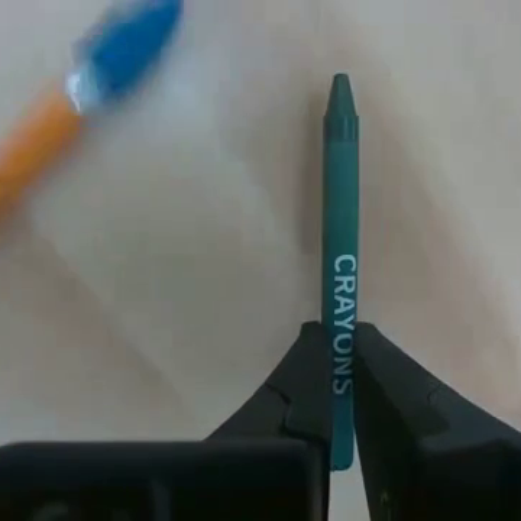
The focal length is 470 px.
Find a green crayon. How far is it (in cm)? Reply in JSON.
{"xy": [340, 217], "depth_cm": 10.3}
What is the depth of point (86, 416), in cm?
10.9
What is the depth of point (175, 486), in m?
0.036
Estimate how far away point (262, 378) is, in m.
0.119
